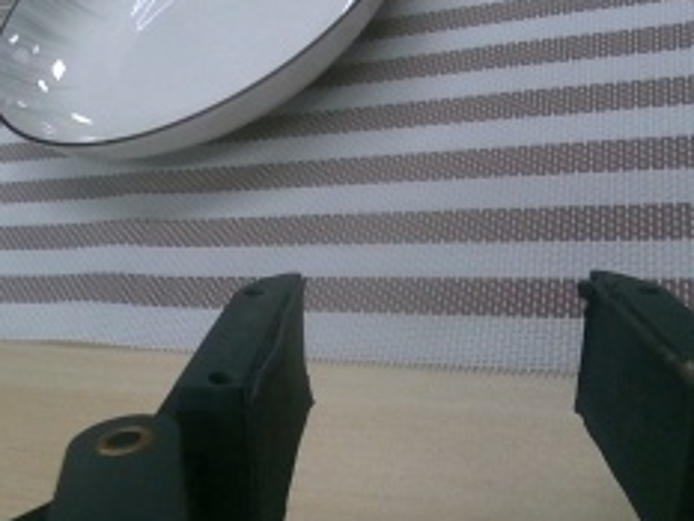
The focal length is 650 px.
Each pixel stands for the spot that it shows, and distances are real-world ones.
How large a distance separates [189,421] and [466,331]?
10.4 centimetres

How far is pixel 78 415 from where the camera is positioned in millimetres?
201

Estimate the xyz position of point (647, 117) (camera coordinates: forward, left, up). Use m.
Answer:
(0.181, -0.086, 0.041)

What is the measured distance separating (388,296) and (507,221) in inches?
1.55

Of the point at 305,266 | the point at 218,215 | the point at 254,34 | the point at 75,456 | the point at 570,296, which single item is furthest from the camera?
the point at 254,34

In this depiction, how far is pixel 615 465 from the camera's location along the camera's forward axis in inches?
3.34

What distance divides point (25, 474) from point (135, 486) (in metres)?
0.158

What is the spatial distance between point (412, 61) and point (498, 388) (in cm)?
12.7

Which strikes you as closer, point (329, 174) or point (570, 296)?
point (570, 296)

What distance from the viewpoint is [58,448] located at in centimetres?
19.7

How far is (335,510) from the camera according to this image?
15.5cm

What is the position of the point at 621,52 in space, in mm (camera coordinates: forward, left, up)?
(198, -86, 65)

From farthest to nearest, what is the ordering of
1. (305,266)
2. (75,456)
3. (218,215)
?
(218,215), (305,266), (75,456)

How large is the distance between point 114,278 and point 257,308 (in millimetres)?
148

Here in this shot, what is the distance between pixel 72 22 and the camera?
303mm

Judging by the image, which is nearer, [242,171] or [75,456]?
[75,456]

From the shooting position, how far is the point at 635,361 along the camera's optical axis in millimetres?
79

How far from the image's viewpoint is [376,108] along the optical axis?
0.224 m

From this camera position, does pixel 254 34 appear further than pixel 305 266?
Yes

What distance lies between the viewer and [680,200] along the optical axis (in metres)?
0.164

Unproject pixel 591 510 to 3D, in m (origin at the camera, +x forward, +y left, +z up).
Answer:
(0.134, -0.052, -0.054)

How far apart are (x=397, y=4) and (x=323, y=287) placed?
0.411ft

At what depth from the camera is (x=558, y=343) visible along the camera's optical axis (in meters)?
0.156
